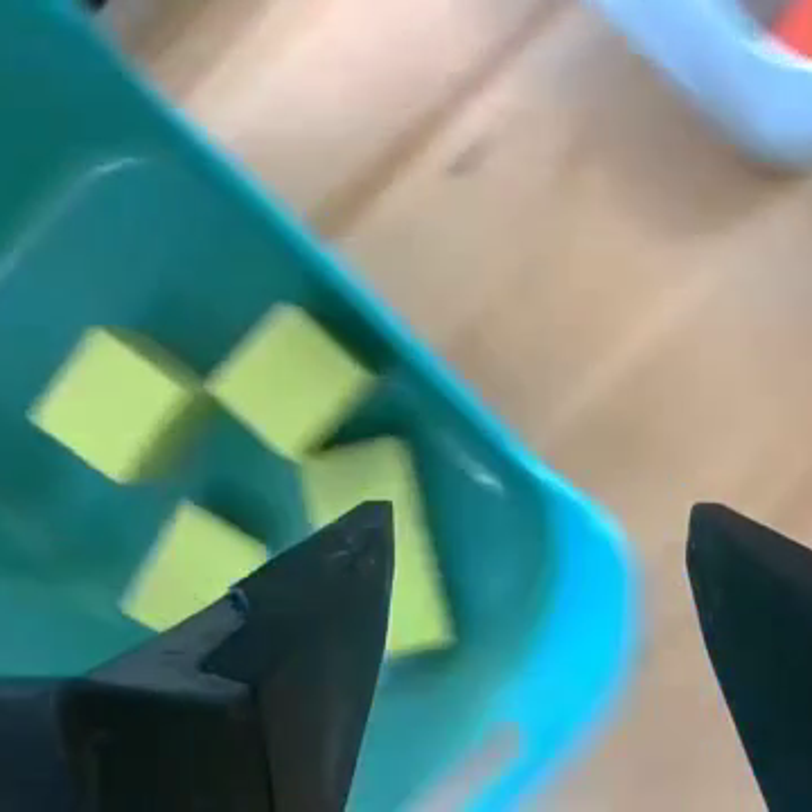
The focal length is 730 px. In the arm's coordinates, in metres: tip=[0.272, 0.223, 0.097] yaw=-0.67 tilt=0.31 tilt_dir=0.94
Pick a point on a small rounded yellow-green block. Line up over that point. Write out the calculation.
Small rounded yellow-green block: pixel (289, 382)
Where the gripper would land: (529, 465)
Offset right in the picture ≈ -0.060 m
Offset up in the picture ≈ 0.025 m
Picture right, in the arm's axes = (cos(yaw), sin(yaw)) = (cos(-0.67), sin(-0.67)) = (0.784, -0.621)
Picture up, in the arm's axes = (-sin(yaw), cos(yaw)) = (0.621, 0.784)
Move = offset right × picture right + offset up × picture up = -0.060 × (0.784, -0.621) + 0.025 × (0.621, 0.784) = (-0.032, 0.057) m
New position = tip + move = (0.272, 0.223) + (-0.032, 0.057) = (0.240, 0.280) m
Distance to move = √((-0.032)² + 0.057²) = 0.065 m
Lined up already (within 0.02 m)? 0.065 ≥ 0.02, so no
